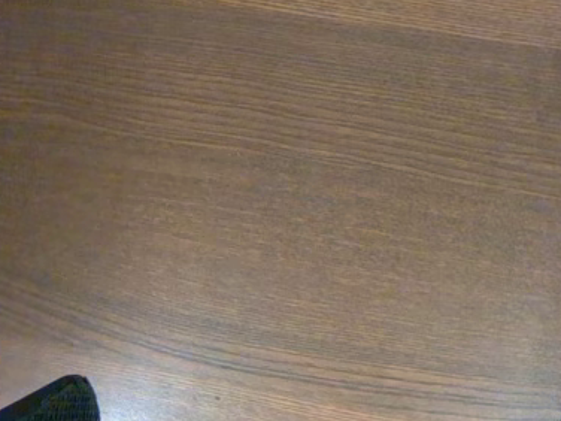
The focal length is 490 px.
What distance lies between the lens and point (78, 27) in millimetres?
396

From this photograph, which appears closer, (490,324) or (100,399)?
(490,324)

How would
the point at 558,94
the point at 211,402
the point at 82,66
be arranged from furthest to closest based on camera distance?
the point at 82,66 > the point at 211,402 > the point at 558,94

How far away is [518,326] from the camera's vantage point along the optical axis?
0.324m

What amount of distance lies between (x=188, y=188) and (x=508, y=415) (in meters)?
0.287

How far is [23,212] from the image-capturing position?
402mm

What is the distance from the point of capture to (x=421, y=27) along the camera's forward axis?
0.342m

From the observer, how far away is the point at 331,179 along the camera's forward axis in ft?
1.159

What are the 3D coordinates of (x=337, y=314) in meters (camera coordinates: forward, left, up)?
(0.350, -0.043, -0.076)

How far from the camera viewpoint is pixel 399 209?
34.3 centimetres

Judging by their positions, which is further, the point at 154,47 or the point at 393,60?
the point at 154,47

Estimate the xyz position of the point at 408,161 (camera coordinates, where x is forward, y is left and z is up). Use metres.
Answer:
(0.342, -0.092, 0.035)

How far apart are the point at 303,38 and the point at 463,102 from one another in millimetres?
125

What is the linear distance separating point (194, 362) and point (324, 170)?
0.570ft

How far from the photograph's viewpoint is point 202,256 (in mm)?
372

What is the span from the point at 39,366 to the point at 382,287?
0.903 feet

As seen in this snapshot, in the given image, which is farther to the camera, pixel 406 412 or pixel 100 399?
pixel 100 399

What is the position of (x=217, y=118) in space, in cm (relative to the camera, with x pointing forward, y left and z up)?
(37.2, 4.6, 6.8)

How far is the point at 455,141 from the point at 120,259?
26.6 centimetres

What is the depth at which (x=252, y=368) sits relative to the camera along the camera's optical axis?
1.189 ft

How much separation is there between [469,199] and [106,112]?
11.01 inches

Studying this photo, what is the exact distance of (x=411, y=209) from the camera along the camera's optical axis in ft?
1.119

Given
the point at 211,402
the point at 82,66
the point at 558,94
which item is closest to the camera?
the point at 558,94
